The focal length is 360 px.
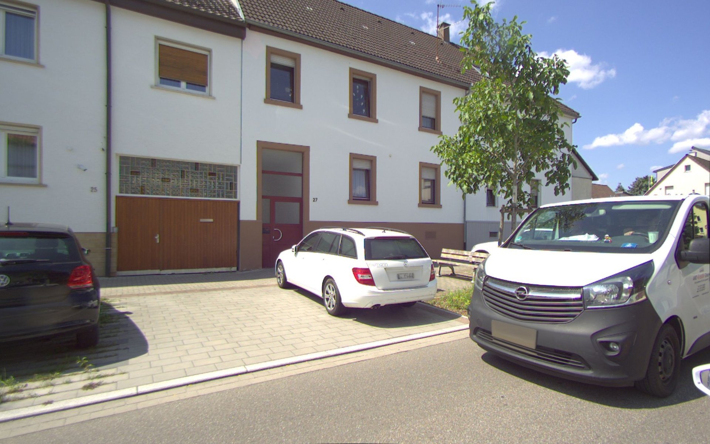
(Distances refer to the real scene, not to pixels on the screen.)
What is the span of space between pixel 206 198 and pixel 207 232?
1.00m

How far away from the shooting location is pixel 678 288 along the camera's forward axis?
360 cm

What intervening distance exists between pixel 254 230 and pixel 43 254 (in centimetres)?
769

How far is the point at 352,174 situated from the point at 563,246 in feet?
34.5

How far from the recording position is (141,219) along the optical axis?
400 inches

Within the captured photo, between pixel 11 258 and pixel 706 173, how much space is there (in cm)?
5735

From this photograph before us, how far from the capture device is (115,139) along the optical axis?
32.0 ft

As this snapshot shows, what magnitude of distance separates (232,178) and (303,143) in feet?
8.52

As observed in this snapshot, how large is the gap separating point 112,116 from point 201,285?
5265 mm

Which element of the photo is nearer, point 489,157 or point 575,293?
point 575,293

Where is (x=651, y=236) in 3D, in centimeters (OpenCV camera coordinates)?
(320, 13, 396)

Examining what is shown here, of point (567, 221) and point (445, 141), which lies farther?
point (445, 141)

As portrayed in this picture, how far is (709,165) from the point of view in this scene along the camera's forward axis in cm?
4351

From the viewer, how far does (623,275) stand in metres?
3.55

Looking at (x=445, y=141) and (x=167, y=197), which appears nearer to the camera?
(x=445, y=141)

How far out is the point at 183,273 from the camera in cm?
1026

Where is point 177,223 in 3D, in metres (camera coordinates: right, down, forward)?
(-5.26, -0.04, 10.64)

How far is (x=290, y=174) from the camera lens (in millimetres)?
13305

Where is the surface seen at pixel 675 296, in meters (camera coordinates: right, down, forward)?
(3.07, 0.67, 3.52)

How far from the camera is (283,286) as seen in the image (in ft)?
27.9

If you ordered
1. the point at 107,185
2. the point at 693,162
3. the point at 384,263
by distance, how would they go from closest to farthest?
the point at 384,263 < the point at 107,185 < the point at 693,162

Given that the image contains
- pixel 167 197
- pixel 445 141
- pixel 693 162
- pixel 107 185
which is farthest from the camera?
pixel 693 162

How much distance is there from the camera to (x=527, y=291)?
4057 mm
